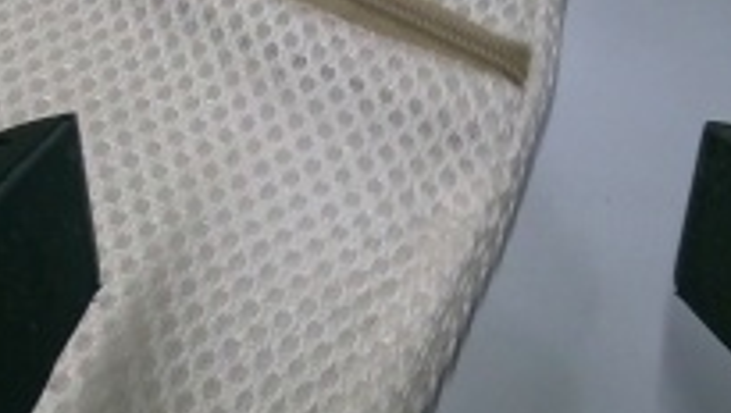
Question: I'd like the distance from the camera to point (x=105, y=129). Use cm.
Answer: 12.6 centimetres

Question: Roughly how far is point (x=326, y=80) from point (x=105, y=129) in the actual scene? Use cm.
Answer: 3.7 centimetres

Question: Distance between point (x=101, y=186) and point (x=201, y=83) please
Use cm.
Answer: 2.4 centimetres

Question: Estimate how far from the lens point (x=625, y=251) is. Use cm.
Answer: 13.0 centimetres

